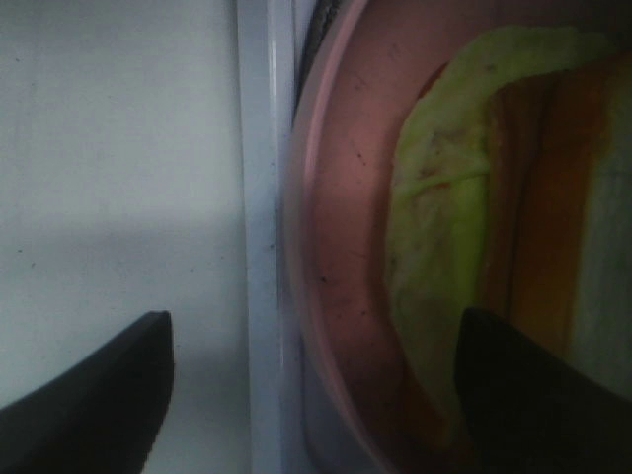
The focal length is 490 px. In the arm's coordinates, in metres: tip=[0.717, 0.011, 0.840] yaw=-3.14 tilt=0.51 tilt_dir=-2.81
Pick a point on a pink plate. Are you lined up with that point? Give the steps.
Pink plate: at (382, 48)
Going straight down, the gripper lands at: (206, 254)
Gap right in the image ≈ 0.043 m
Gap up in the image ≈ 0.076 m
Image right, in the arm's axes = (cos(yaw), sin(yaw)) = (cos(-3.14), sin(-3.14)) = (-1.000, -0.002)
Image up, in the arm's axes = (-sin(yaw), cos(yaw)) = (0.002, -1.000)
Move = gap right × image right + gap up × image up = 0.043 × (-1.000, -0.002) + 0.076 × (0.002, -1.000) = (-0.043, -0.076) m
New position = tip + move = (0.717, 0.011) + (-0.043, -0.076) = (0.674, -0.065) m
Length of the move = √((-0.043)² + (-0.076)²) = 0.087 m
Lined up (within 0.02 m)? 0.087 ≥ 0.02, so no
